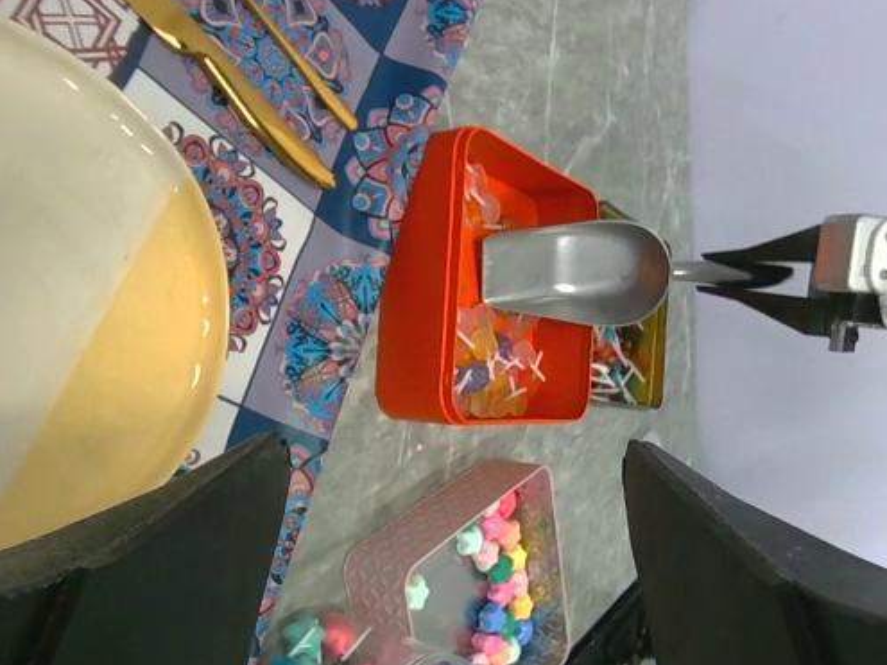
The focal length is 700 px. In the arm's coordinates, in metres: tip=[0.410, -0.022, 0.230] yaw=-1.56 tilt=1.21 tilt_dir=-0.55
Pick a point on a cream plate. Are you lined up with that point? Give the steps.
Cream plate: at (68, 273)
Going straight down, the gripper lands at: (32, 422)
Gap right in the image ~ 0.011 m
Gap up in the image ~ 0.060 m
Image right, in the arm's axes = (cos(yaw), sin(yaw)) = (cos(-1.56), sin(-1.56)) = (0.011, -1.000)
Image up, in the arm's axes = (-sin(yaw), cos(yaw)) = (1.000, 0.011)
Move = gap right * image right + gap up * image up = 0.011 * (0.011, -1.000) + 0.060 * (1.000, 0.011) = (0.060, -0.010) m
Target = tip + move = (0.410, -0.022) + (0.060, -0.010) = (0.470, -0.032) m
Distance to move = sqrt(0.060**2 + (-0.010)**2) = 0.061 m
Lined up (within 0.02 m)? 0.061 >= 0.02, so no
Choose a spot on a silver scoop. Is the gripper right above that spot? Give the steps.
Silver scoop: at (595, 273)
Going straight down, the gripper lands at: (32, 422)
Gap right in the image ~ 0.342 m
Gap up in the image ~ 0.103 m
Image right, in the arm's axes = (cos(yaw), sin(yaw)) = (cos(-1.56), sin(-1.56)) = (0.011, -1.000)
Image up, in the arm's axes = (-sin(yaw), cos(yaw)) = (1.000, 0.011)
Move = gap right * image right + gap up * image up = 0.342 * (0.011, -1.000) + 0.103 * (1.000, 0.011) = (0.107, -0.341) m
Target = tip + move = (0.410, -0.022) + (0.107, -0.341) = (0.517, -0.363) m
Distance to move = sqrt(0.107**2 + (-0.341)**2) = 0.357 m
Lined up (within 0.02 m)? 0.357 >= 0.02, so no
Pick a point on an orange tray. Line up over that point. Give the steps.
Orange tray: at (436, 264)
Going straight down, the gripper lands at: (32, 422)
Gap right in the image ~ 0.199 m
Gap up in the image ~ 0.090 m
Image right, in the arm's axes = (cos(yaw), sin(yaw)) = (cos(-1.56), sin(-1.56)) = (0.011, -1.000)
Image up, in the arm's axes = (-sin(yaw), cos(yaw)) = (1.000, 0.011)
Move = gap right * image right + gap up * image up = 0.199 * (0.011, -1.000) + 0.090 * (1.000, 0.011) = (0.092, -0.198) m
Target = tip + move = (0.410, -0.022) + (0.092, -0.198) = (0.502, -0.220) m
Distance to move = sqrt(0.092**2 + (-0.198)**2) = 0.218 m
Lined up before moving (within 0.02 m)? 0.218 >= 0.02, so no
